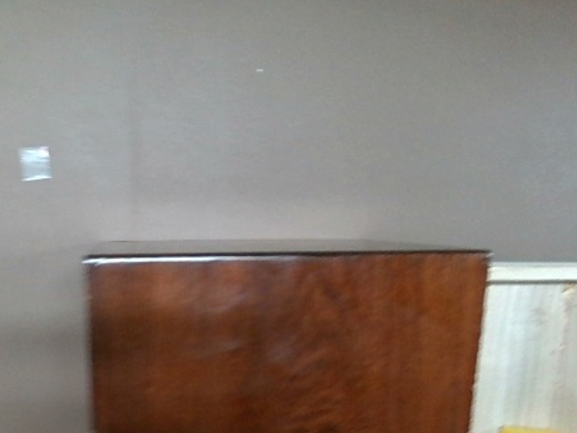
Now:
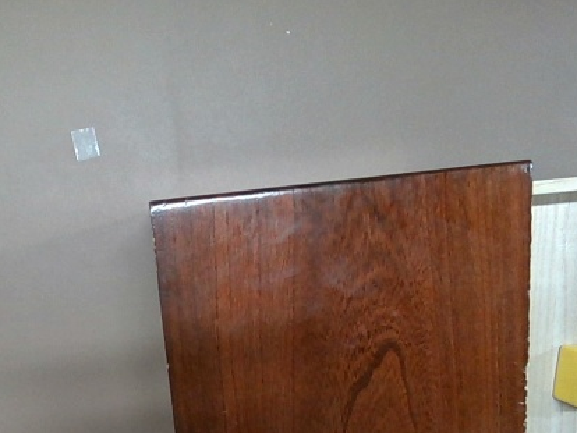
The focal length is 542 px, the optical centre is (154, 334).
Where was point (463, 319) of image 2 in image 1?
[407, 407]
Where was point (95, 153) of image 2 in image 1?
[43, 175]
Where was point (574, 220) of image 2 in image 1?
[525, 303]
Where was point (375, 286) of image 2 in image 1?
[320, 366]
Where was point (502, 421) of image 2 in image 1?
out of view
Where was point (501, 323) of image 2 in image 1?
[445, 414]
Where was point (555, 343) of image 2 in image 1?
[496, 423]
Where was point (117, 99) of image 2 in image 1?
[73, 120]
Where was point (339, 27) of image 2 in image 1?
[312, 71]
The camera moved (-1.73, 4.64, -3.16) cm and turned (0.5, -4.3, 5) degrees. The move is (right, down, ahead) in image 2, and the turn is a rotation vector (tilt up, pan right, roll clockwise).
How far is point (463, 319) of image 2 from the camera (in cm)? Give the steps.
Same point in image 1: (407, 407)
Lens distortion: small
Without the rotation = (407, 407) rotated by (-0.5, 4.3, -5) degrees = (465, 390)
Parallax in y = 390 - 319 = 71 px
Pixels from centre = 390 - 334 = 56 px
Depth = (focal length × move down - pixels from centre × move ahead) / parallax = (542 × 4.64 - 56 × (-3.16)) / 71 = (2514.88 - (-176.96)) / 71 = 2691.84 / 71 = 37.9 cm
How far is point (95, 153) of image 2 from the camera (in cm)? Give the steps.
Same point in image 1: (43, 175)
Lens distortion: small
Without the rotation = (43, 175) rotated by (-0.5, 4.3, -5) degrees = (72, 191)
Parallax in y = 191 - 153 = 38 px
Pixels from centre = 191 - 334 = -143 px
Depth = (focal length × move down - pixels from centre × move ahead) / parallax = (542 × 4.64 - (-143) × (-3.16)) / 38 = (2514.88 - 451.88) / 38 = 2063 / 38 = 54.3 cm
